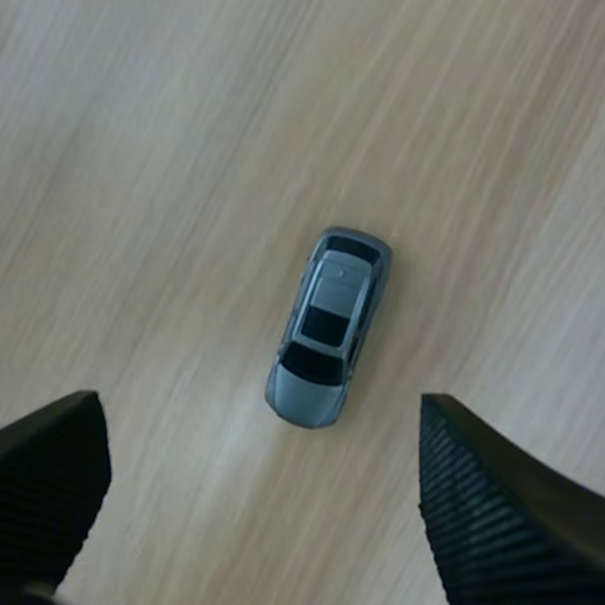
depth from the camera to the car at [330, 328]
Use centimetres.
18.1 cm
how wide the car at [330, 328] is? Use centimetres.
2.5 cm
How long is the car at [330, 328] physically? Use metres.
0.067 m
